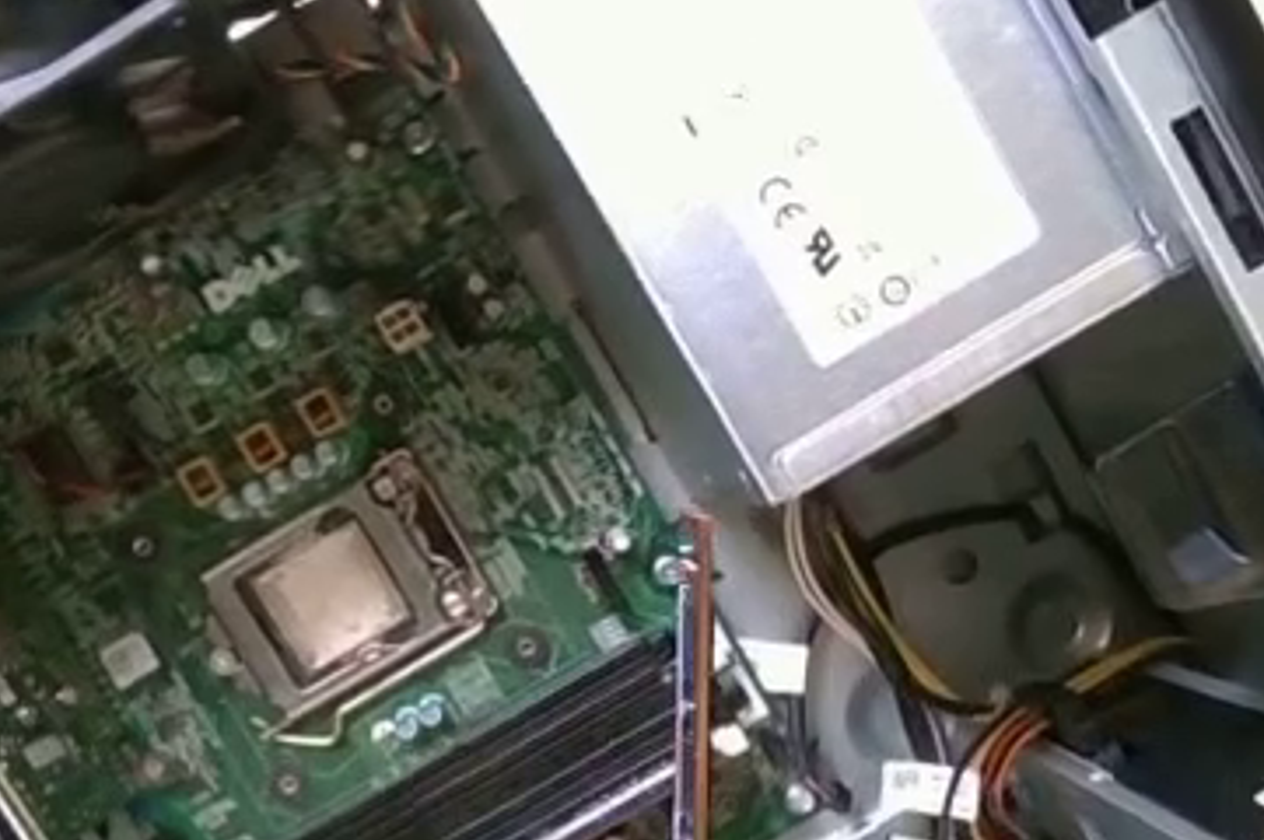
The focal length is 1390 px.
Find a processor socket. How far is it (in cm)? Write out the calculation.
Pixel: (351, 596)
Edges: (247, 670), (458, 533)
Apparent size = √((458 − 247)² + (670 − 533)²) = 252 px
Actual size ≈ 6.7 cm
Distance from the camera = focal length × actual size ÷ apparent size = 1390 × 6.7 ÷ 252 = 37.0 cm
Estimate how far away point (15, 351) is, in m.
0.367
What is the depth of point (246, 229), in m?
0.365
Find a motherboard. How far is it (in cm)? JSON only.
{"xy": [187, 621], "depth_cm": 37.3}
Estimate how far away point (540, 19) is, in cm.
22.2
